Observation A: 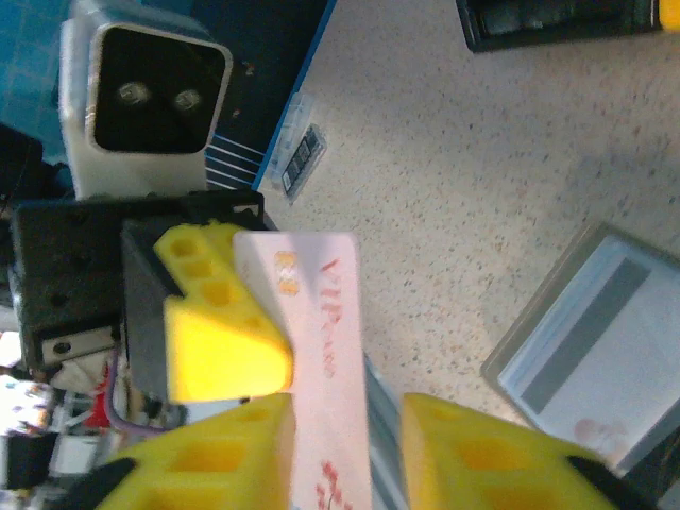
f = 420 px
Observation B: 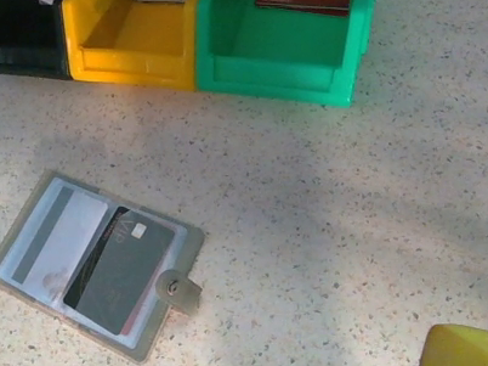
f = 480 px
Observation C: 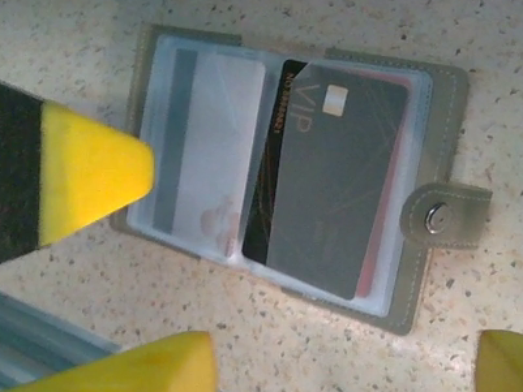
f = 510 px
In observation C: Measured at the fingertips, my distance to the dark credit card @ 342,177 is 10.9 centimetres.
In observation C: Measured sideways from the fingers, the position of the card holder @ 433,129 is 3.3 centimetres to the right.
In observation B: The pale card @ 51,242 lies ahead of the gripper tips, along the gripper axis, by 24.9 centimetres.
